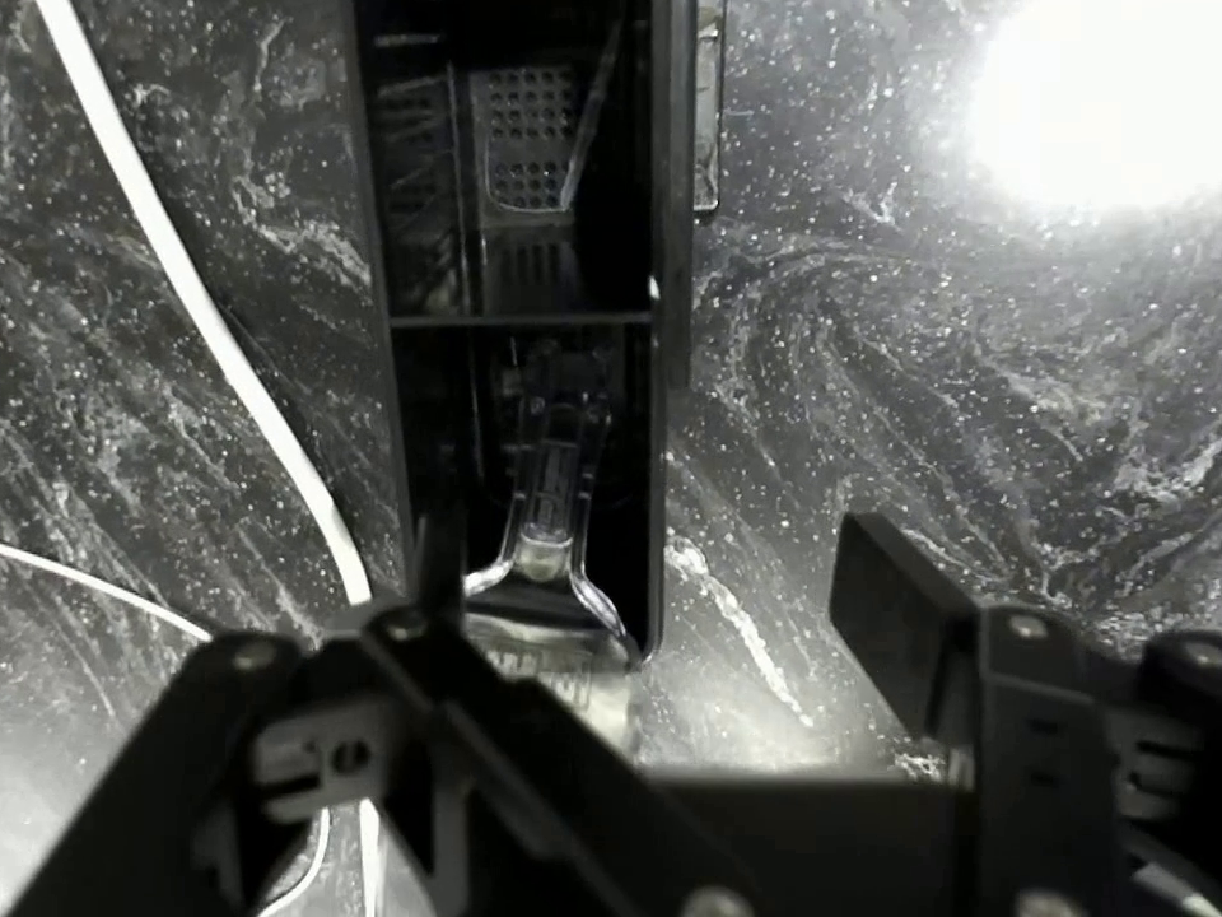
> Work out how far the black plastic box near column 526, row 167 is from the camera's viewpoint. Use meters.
It's 0.288 meters away.
